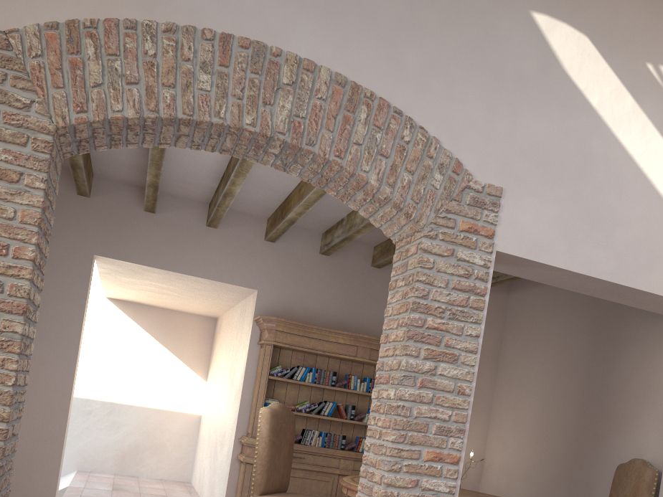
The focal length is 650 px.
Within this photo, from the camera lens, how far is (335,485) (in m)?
5.70

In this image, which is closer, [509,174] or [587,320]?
[509,174]

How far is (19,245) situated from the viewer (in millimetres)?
2930

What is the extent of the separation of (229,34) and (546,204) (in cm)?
187

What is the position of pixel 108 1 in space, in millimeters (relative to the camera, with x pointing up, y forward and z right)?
(1039, 3267, -968)

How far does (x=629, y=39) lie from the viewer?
13.7ft

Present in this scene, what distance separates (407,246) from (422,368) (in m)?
0.72

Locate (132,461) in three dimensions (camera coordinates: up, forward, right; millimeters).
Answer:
(-2725, 8221, -2614)

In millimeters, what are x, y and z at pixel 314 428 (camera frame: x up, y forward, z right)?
(-1682, 6025, -171)

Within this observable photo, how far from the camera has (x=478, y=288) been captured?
11.7 feet

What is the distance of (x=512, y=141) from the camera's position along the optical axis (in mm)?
3794

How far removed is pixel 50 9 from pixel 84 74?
0.28 m

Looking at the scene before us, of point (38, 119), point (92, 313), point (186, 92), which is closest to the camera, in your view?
point (38, 119)

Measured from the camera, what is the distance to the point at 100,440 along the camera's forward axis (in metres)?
8.17

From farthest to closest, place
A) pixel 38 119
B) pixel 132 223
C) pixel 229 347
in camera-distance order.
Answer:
pixel 229 347, pixel 132 223, pixel 38 119

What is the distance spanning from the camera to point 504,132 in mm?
3789

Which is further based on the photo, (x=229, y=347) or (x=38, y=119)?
(x=229, y=347)

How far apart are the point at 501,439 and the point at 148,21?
489 centimetres

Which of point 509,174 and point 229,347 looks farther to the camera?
point 229,347

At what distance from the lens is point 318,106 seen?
11.4 ft

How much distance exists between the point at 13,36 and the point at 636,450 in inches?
179

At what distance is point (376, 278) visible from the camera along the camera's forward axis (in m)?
6.55

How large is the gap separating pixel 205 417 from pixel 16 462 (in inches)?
120
